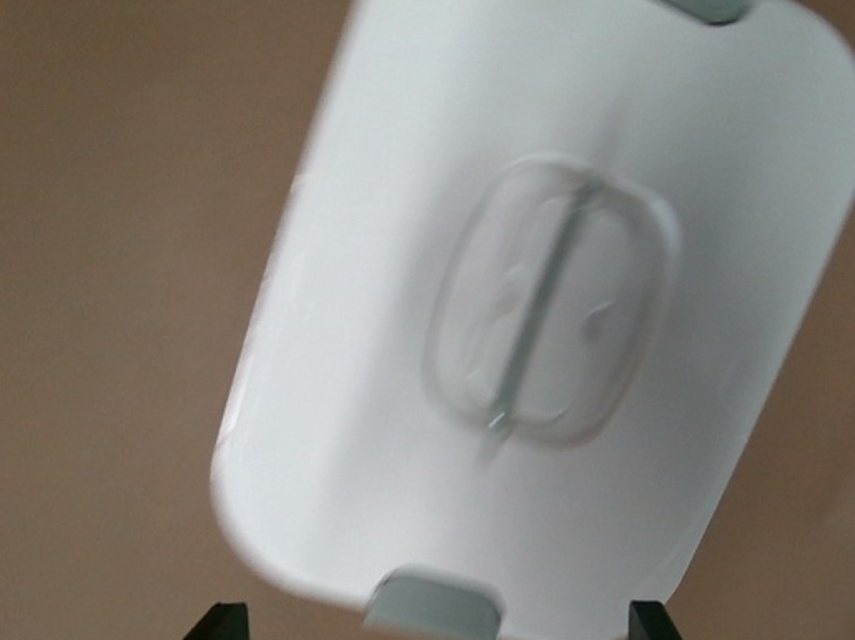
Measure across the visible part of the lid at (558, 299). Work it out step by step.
Real size ≈ 23.8 cm
Endpoints: (284, 209), (778, 373)
Size in pixels = sqrt((778 - 284)^2 + (373 - 209)^2) = 521 px
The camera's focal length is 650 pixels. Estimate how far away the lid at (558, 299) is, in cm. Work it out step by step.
Depth = focal length * real size / size in pixels = 650 * 23.8 / 521 = 29.7 cm
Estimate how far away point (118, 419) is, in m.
0.406
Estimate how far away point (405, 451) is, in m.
0.295
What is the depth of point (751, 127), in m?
0.280
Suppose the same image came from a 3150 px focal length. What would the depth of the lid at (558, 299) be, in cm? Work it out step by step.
Depth = focal length * real size / size in pixels = 3150 * 23.8 / 521 = 143.9 cm
